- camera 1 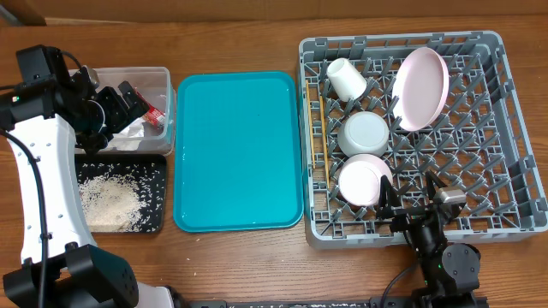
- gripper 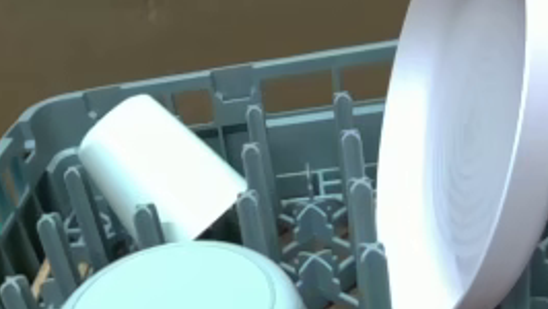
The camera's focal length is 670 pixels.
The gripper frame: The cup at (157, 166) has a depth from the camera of 365 millimetres.
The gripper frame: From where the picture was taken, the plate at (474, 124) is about 314 millimetres away.
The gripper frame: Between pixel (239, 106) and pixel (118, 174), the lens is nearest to pixel (118, 174).
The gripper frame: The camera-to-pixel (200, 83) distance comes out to 463 millimetres.
